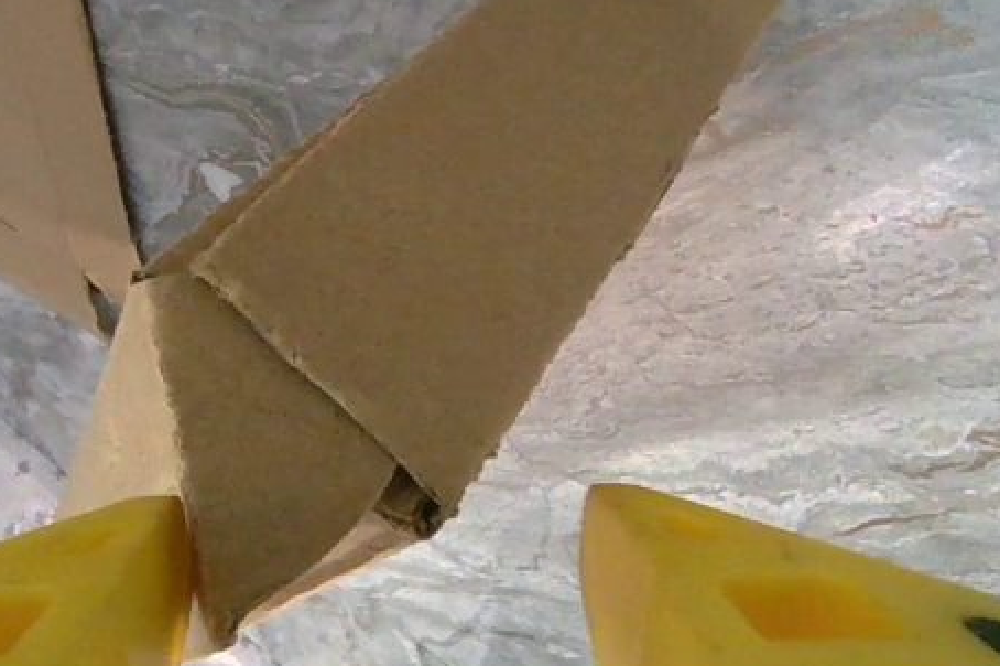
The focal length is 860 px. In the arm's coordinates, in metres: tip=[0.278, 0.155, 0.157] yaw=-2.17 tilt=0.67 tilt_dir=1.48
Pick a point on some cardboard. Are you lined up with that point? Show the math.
Cardboard: at (327, 358)
Where the gripper would land, going straight down: (444, 450)
Offset right in the image ≈ -0.014 m
Offset up in the image ≈ 0.011 m
Image right, in the arm's axes = (cos(yaw), sin(yaw)) = (cos(-2.17), sin(-2.17)) = (-0.564, -0.826)
Image up, in the arm's axes = (-sin(yaw), cos(yaw)) = (0.826, -0.564)
Move = offset right × image right + offset up × image up = -0.014 × (-0.564, -0.826) + 0.011 × (0.826, -0.564) = (0.017, 0.005) m
Target = tip + move = (0.278, 0.155) + (0.017, 0.005) = (0.295, 0.160) m
Distance to move = √(0.017² + 0.005²) = 0.018 m
Lined up (within 0.02 m)? 0.018 < 0.02, so yes
